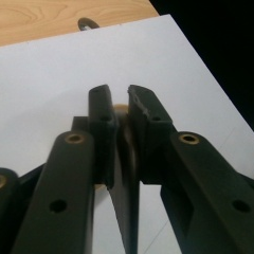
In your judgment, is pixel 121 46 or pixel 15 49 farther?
pixel 121 46

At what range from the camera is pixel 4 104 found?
0.780ft

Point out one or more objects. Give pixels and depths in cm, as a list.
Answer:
- thin cup wall [125,159]: 9.2 cm

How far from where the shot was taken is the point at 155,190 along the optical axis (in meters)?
0.317

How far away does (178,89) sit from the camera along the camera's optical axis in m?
0.453

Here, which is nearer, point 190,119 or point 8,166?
point 8,166

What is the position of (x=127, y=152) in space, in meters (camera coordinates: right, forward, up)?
(0.000, 0.092, -0.010)

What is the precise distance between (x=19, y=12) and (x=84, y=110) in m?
0.183

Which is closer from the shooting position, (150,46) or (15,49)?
(15,49)

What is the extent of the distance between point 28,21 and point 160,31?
0.284m

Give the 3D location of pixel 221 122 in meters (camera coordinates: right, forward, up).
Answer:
(0.196, 0.501, 0.010)

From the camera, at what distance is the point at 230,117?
0.530 metres

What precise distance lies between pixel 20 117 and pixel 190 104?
321 mm

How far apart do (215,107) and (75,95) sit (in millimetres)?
330

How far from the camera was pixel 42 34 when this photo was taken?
0.334m

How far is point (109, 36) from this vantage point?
1.292 ft

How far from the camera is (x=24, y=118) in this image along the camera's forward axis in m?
0.245

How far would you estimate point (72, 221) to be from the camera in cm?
4.8
